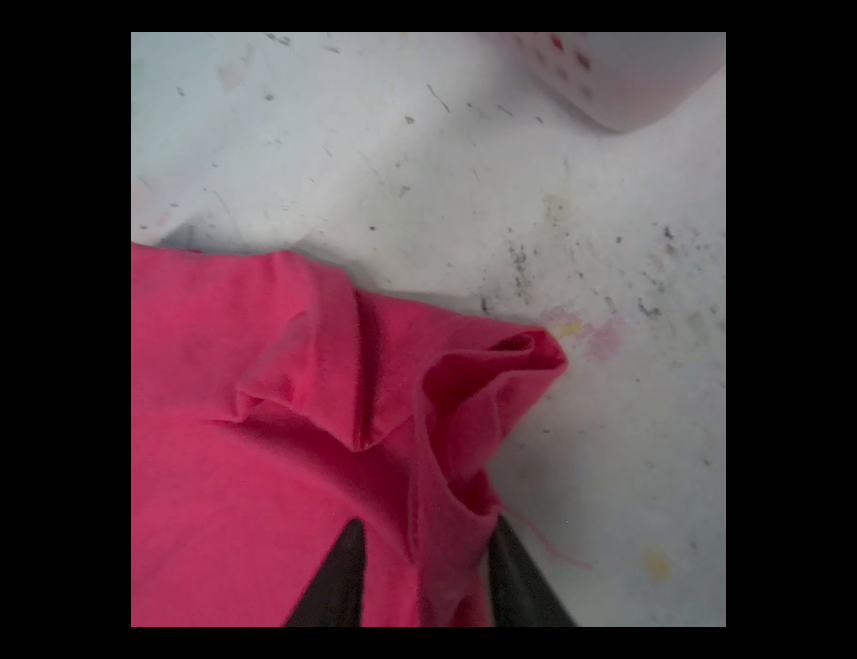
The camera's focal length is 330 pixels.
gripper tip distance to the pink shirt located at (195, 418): 10.8cm.
